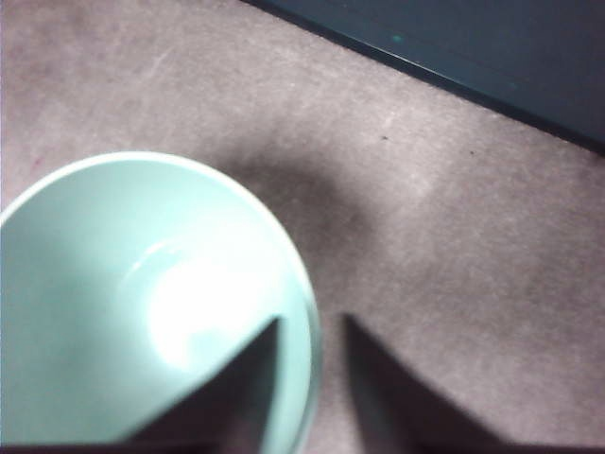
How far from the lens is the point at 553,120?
0.520 feet

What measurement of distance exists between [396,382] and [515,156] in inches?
4.62

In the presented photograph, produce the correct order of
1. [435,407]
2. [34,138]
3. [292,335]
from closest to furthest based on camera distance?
[435,407], [292,335], [34,138]

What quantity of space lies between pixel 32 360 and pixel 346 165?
13.8cm

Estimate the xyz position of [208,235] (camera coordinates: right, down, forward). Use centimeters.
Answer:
(-3.9, 0.4, 16.3)

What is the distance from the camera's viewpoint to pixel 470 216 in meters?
0.165

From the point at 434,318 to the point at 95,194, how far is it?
12.9 centimetres

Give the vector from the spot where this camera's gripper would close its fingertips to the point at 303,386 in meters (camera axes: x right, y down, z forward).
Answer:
(-0.003, 0.017, 0.002)

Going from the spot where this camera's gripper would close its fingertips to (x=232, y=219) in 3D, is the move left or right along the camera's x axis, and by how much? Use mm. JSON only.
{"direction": "left", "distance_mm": 28}

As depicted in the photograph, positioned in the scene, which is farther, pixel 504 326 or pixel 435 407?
pixel 504 326

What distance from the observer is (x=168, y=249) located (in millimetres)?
174

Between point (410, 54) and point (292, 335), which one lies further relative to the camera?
point (410, 54)

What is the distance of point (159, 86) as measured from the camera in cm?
19.5

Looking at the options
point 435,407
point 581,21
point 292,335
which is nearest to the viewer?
point 435,407

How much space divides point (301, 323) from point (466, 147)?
0.096 m

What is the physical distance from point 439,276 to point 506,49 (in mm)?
93

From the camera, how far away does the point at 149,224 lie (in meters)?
0.162

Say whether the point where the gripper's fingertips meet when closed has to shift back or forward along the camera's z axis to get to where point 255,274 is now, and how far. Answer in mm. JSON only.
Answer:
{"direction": "forward", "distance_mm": 43}

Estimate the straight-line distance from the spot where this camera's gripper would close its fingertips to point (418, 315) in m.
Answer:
0.058

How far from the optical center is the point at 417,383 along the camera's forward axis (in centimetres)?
8.3

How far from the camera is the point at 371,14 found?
0.179m

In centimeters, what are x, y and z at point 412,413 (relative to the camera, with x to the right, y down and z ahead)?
(1.8, 3.2, 7.3)

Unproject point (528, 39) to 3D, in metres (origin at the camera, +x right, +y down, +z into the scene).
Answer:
(0.085, -0.072, 0.166)

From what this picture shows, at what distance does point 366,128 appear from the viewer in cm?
17.6

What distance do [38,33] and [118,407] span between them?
18.1 centimetres

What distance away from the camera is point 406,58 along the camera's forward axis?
0.170 meters
